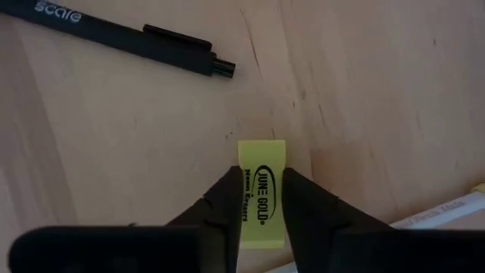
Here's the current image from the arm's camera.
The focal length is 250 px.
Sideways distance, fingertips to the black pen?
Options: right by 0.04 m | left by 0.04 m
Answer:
left by 0.04 m
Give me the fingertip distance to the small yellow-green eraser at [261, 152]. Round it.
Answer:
0.02 m
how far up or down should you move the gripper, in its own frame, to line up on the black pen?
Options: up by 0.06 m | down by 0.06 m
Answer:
up by 0.06 m
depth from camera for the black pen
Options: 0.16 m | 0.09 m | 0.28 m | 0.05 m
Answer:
0.09 m
